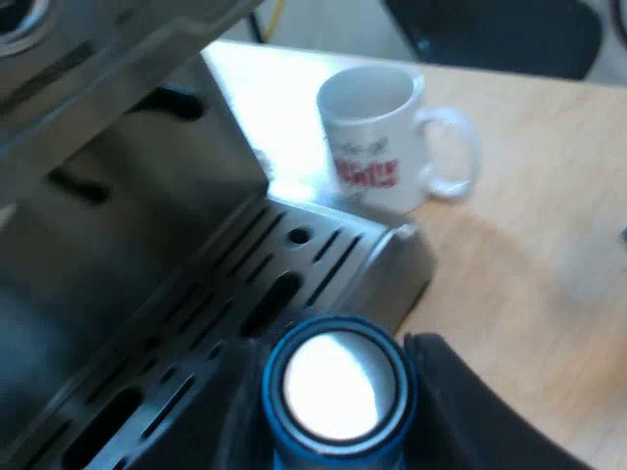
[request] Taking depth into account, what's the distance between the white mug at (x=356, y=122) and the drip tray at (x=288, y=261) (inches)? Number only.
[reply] 4.3
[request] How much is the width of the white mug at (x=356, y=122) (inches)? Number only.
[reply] 3.9
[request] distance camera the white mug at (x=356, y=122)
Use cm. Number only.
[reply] 41.1
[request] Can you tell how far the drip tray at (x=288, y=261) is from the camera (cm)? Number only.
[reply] 38.1
